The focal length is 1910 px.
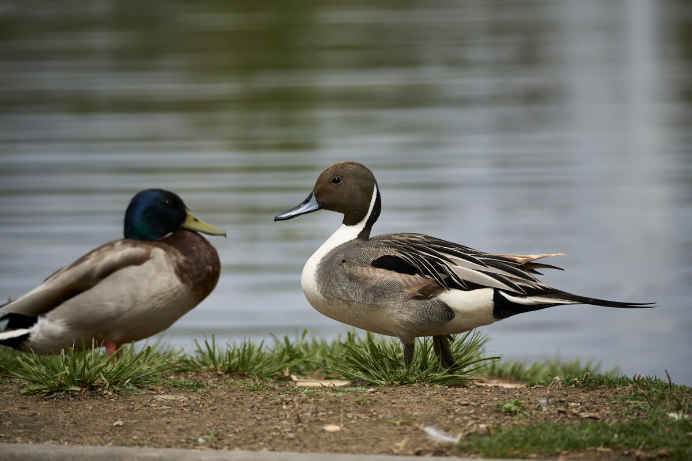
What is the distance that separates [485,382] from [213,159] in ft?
60.1

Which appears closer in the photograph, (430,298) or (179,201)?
(430,298)

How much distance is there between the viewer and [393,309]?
9.18m

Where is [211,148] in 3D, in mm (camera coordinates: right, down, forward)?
(-2182, -1322, 30937)

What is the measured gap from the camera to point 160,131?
3447cm

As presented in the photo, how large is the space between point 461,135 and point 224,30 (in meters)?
36.1

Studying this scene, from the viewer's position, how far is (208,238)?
70.4 feet

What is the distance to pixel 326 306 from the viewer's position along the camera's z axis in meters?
9.62

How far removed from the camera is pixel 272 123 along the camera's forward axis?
118 ft

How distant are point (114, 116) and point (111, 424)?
29.8 meters

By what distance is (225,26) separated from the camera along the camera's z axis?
6981 cm

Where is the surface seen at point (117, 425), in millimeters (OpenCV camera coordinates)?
(-966, 825, 8070)

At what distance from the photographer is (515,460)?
6809mm

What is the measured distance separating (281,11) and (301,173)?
4958 cm

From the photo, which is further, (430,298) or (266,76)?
(266,76)

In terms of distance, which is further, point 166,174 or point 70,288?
point 166,174

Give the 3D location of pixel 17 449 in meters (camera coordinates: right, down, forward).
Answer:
(-1.24, 0.83, 7.20)

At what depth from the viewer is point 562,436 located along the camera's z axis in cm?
720

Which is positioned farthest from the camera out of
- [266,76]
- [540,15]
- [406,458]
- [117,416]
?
[540,15]

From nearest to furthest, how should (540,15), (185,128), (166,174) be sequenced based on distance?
1. (166,174)
2. (185,128)
3. (540,15)

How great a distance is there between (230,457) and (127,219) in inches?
182

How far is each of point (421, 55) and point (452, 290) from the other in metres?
42.4

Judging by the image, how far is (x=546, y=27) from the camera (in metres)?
64.5
